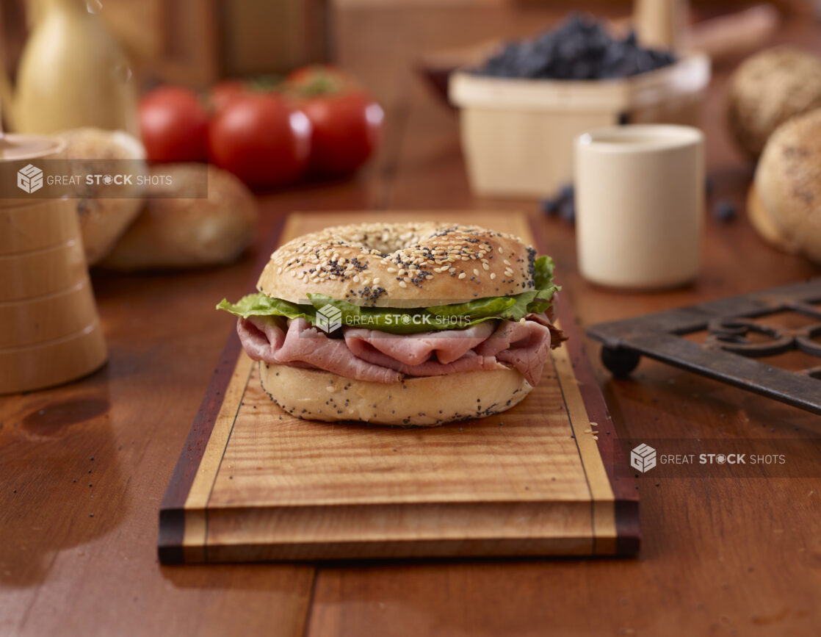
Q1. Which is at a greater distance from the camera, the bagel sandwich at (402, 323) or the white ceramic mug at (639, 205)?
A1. the white ceramic mug

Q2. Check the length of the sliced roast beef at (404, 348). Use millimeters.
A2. 119 mm

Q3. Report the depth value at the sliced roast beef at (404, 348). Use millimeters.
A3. 511 mm

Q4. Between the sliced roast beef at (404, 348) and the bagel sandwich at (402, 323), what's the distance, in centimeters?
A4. 1.2 cm

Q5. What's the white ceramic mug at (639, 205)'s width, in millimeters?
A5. 66 mm

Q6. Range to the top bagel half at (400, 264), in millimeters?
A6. 530 mm

